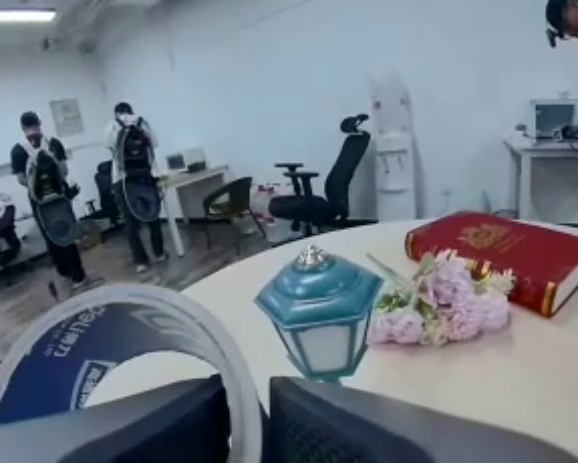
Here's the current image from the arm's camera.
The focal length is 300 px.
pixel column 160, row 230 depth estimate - 2.94 m
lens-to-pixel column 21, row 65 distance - 2.91 m
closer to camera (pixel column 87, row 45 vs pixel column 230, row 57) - pixel column 230, row 57
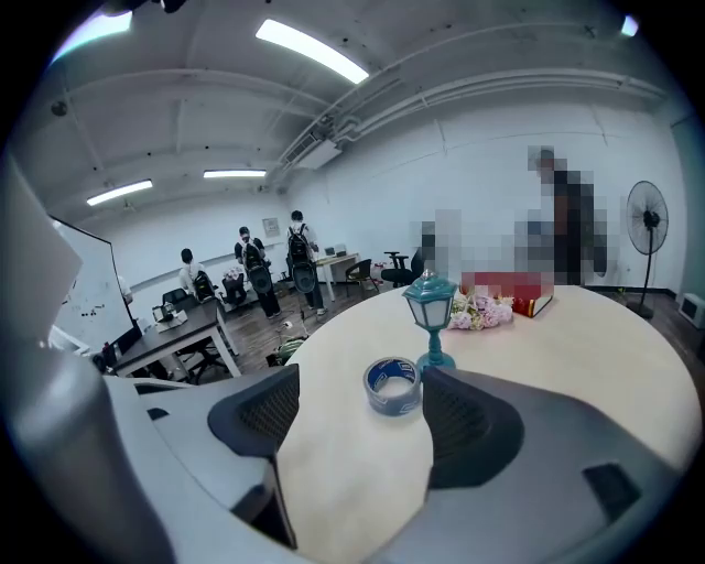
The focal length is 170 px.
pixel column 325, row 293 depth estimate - 3.74 m
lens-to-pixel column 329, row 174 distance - 3.42 m
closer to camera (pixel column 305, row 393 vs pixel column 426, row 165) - pixel column 305, row 393
